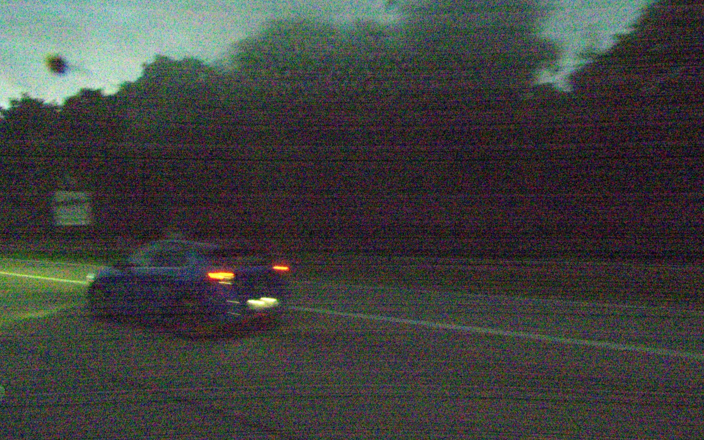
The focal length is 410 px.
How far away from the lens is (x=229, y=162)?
32.9 meters

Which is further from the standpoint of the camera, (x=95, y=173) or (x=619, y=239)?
(x=95, y=173)

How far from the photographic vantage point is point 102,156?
37.1m

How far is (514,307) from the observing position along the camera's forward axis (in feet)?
27.2

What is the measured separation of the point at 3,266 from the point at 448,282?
2006 cm

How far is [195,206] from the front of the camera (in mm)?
31402

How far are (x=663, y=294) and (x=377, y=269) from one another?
7.52m

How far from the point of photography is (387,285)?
1177cm

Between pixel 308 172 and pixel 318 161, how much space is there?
1478 millimetres

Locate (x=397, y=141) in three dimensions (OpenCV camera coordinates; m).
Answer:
(2.44, -4.02, 21.77)

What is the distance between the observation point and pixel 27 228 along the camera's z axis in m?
46.6

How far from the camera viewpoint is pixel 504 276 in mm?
10840

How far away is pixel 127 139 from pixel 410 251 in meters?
23.9

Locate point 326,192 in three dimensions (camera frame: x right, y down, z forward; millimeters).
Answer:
(-1506, -1557, 23946)

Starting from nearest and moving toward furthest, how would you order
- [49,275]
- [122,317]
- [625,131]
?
[122,317] → [49,275] → [625,131]

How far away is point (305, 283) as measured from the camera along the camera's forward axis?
571 centimetres

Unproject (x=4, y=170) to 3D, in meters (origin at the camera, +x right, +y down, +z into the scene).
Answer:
(-44.26, -6.04, 53.54)

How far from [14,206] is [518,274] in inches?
2631

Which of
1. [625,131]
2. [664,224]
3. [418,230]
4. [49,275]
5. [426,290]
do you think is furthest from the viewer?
[625,131]

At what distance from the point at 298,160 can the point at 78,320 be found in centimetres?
1611

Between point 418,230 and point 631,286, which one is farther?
point 418,230

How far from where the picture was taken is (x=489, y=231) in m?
25.5

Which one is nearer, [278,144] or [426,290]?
[426,290]
